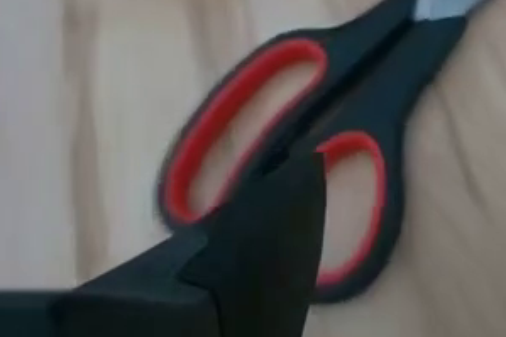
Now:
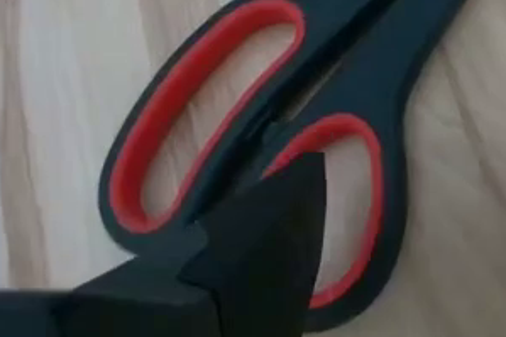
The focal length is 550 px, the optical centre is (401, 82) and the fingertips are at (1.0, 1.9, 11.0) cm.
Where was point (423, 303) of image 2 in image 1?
[419, 296]
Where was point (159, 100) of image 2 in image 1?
[205, 121]
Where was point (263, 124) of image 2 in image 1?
[290, 140]
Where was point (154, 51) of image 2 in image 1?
[203, 82]
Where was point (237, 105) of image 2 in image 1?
[269, 125]
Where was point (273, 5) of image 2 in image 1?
[300, 45]
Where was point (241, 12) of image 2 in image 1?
[274, 50]
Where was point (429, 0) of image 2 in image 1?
[426, 43]
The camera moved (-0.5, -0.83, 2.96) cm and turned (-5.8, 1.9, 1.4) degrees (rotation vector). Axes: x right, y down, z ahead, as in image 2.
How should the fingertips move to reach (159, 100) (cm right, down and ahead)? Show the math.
Match in image 1: (205, 121)
Lens distortion: small
Without the rotation = (205, 121) rotated by (5.8, -1.9, -1.4) degrees = (185, 70)
Parallax in y = 70 − 100 = -30 px
Pixels from centre = 70 − 82 = -12 px
Depth = (focal length × move down − pixels from centre × move ahead) ÷ parallax = (550 × (-0.83) − (-12) × 2.96) ÷ (-30) = (-456.5 − (-35.52)) ÷ (-30) = -420.98 ÷ (-30) = 14.0 cm
Right of the camera = (x − centre x) × depth ÷ focal length = (159 − 401) × 14.0 ÷ 550 = -6.2 cm
Down from the camera = (y − centre y) × depth ÷ focal length = (100 − 82) × 14.0 ÷ 550 = 0.5 cm
From the fingertips = (right, down, depth) − fingertips = (-6.2, 0.5, 14.0) − (1.0, 1.9, 11.0) = (-7.2, -1.4, 3.0) cm
Between the fingers? no
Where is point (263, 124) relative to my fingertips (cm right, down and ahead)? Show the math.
Match in image 1: (290, 140)
Lens distortion: small
Without the rotation = (290, 140) rotated by (5.8, -1.9, -1.4) degrees = (272, 87)
Parallax in y = 87 − 124 = -37 px
Pixels from centre = 87 − 82 = 5 px
Depth = (focal length × move down − pixels from centre × move ahead) ÷ parallax = (550 × (-0.83) − 5 × 2.96) ÷ (-37) = (-456.5 − 14.8) ÷ (-37) = -471.3 ÷ (-37) = 12.7 cm
Right of the camera = (x − centre x) × depth ÷ focal length = (263 − 401) × 12.7 ÷ 550 = -3.2 cm
Down from the camera = (y − centre y) × depth ÷ focal length = (124 − 82) × 12.7 ÷ 550 = 1.0 cm
From the fingertips = (right, down, depth) − fingertips = (-3.2, 1.0, 12.7) − (1.0, 1.9, 11.0) = (-4.2, -0.9, 1.7) cm
Between the fingers? no
